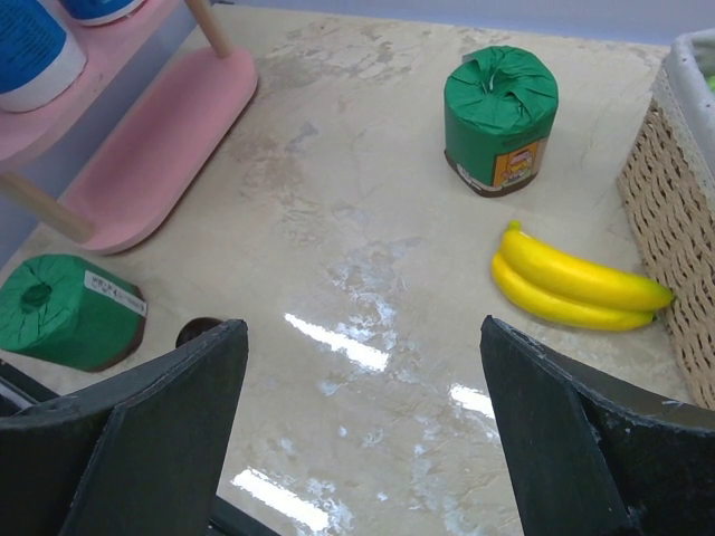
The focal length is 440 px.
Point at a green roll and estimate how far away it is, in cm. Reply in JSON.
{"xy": [70, 313], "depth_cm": 44.0}
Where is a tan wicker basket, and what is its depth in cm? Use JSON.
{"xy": [666, 183], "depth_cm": 37.9}
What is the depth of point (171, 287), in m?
0.56
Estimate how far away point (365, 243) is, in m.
0.53
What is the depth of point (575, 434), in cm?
8.1
